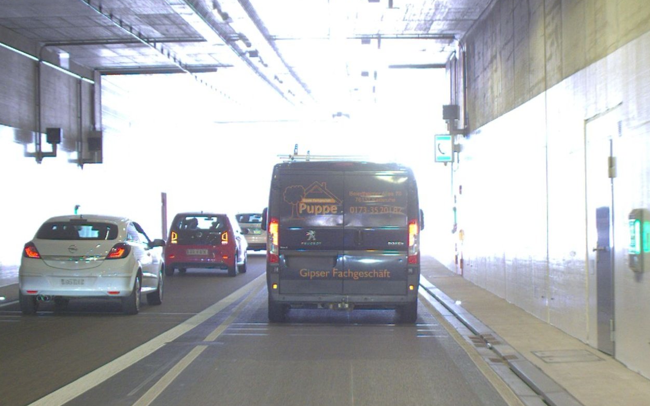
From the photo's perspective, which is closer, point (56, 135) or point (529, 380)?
point (529, 380)

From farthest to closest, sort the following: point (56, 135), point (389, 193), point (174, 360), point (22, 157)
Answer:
point (56, 135) > point (22, 157) > point (389, 193) > point (174, 360)

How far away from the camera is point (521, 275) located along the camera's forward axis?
29.0 m

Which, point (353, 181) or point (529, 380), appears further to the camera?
point (353, 181)

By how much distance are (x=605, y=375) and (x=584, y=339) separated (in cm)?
404

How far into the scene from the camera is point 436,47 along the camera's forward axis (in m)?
40.2

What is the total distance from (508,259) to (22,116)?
9635mm

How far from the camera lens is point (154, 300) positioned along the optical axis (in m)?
25.2

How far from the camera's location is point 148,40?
1454 inches

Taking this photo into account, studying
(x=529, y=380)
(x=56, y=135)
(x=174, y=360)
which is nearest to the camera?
(x=529, y=380)

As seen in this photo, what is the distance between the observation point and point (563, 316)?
23.2 meters

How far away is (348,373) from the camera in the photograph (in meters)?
16.8

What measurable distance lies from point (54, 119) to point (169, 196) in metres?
17.5

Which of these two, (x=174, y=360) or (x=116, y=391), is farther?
(x=174, y=360)

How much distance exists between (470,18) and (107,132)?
41.9 feet

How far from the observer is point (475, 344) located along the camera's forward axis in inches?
791

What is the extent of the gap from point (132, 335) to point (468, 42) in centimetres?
1939

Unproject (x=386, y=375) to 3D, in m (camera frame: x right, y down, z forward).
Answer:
(0.58, 1.60, 16.64)

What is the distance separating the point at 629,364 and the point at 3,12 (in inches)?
671

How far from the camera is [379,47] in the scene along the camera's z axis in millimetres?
40090

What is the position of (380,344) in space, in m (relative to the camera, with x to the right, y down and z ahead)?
(0.63, 1.59, 20.05)

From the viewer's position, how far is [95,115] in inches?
1645

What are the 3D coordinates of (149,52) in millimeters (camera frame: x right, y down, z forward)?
(-3955, -3357, 40035)
